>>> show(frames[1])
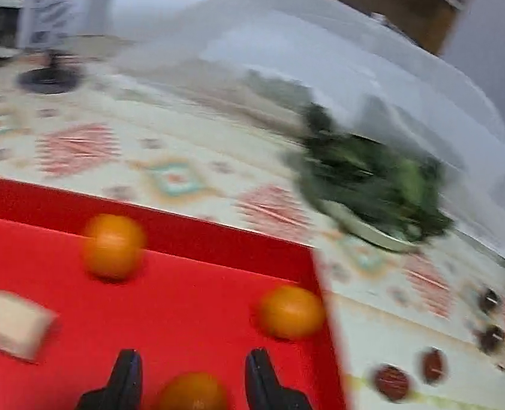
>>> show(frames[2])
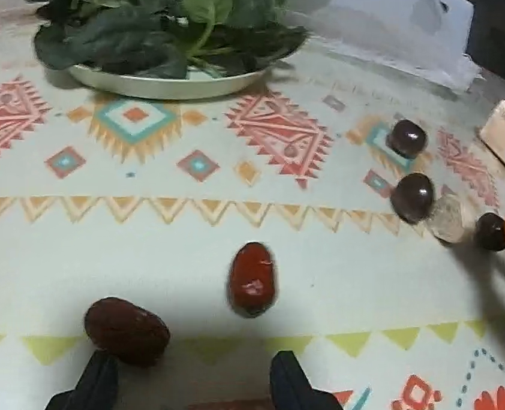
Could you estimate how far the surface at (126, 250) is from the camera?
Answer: ~15.1 centimeters
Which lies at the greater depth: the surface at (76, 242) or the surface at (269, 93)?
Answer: the surface at (269, 93)
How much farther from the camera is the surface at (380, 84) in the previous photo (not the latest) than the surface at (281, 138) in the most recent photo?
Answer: 31.0 centimeters
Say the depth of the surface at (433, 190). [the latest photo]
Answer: ~20.6 centimeters
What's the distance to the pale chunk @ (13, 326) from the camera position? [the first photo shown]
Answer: ~13.2 centimeters
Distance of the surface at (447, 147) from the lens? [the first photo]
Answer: ~52.6 centimeters
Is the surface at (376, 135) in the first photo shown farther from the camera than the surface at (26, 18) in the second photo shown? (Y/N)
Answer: Y
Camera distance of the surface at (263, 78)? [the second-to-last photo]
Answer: ~49.3 centimeters
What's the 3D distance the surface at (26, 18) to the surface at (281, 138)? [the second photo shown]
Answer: ~28.7 centimeters
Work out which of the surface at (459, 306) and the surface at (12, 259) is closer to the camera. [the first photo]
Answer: the surface at (12, 259)
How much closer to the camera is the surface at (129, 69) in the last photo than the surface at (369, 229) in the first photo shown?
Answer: 13.9 centimeters
